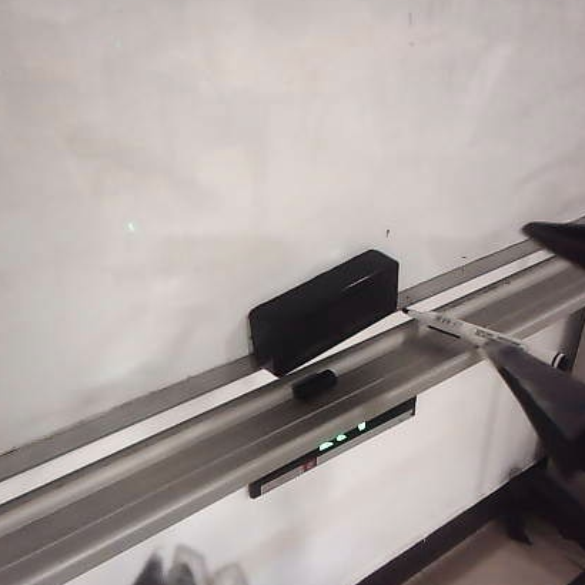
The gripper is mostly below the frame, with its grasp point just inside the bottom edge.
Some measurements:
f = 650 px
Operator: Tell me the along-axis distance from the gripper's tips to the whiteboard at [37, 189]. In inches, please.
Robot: 10.6
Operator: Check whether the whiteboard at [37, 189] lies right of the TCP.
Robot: No.
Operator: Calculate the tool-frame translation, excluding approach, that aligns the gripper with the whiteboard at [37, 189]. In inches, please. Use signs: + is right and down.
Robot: (-3.7, 1.0)
